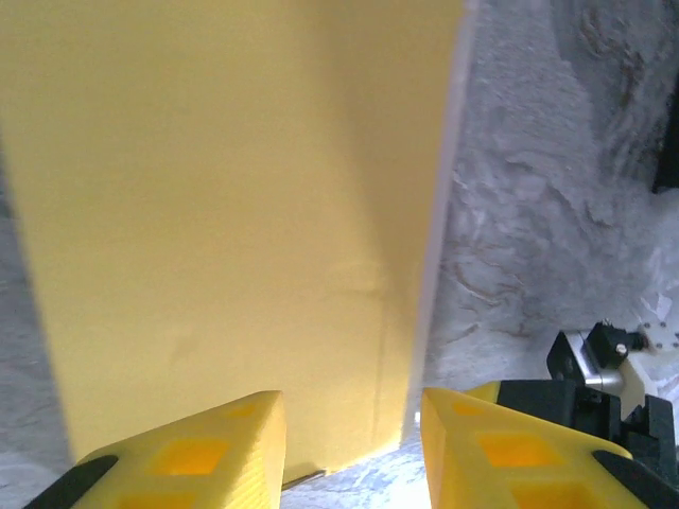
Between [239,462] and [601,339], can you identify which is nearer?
[239,462]

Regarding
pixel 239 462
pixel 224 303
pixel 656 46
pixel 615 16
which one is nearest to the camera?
pixel 239 462

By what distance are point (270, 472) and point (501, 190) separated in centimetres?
19.0

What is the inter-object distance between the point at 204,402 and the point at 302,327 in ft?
0.158

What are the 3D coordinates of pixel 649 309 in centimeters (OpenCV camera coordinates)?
(26.0, 4.6, 35.1)

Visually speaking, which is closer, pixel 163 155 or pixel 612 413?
pixel 163 155

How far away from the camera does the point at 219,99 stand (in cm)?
13.5

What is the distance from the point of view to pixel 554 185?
240 millimetres

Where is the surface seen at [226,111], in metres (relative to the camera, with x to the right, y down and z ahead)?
(-0.039, -0.047, 0.137)

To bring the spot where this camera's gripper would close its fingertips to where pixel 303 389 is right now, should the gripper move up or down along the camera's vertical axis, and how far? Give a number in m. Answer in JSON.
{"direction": "down", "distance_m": 0.022}

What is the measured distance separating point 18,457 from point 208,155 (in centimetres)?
13.5

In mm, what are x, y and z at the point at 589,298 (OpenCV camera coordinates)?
(178, 32, 301)

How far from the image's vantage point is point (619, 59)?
0.229 m

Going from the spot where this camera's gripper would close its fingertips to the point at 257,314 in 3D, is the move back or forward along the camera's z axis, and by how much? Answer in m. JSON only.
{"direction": "forward", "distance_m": 0.067}

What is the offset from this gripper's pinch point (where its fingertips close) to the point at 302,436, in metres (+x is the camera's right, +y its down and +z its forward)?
(-0.019, 0.044, 0.087)

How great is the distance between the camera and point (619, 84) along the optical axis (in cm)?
23.6

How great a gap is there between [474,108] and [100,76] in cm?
15.3

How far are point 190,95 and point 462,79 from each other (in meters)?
0.119

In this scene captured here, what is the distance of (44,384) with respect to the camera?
150 mm

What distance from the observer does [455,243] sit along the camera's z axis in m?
0.220

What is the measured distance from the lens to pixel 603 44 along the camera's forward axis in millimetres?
219

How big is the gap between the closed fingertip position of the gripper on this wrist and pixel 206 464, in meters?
0.034

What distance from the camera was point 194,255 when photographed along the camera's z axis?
0.479ft

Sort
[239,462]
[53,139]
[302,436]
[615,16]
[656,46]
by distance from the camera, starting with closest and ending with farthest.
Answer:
[239,462], [53,139], [302,436], [615,16], [656,46]

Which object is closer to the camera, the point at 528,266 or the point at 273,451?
the point at 273,451

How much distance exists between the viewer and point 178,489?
0.057 metres

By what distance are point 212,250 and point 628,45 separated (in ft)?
0.811
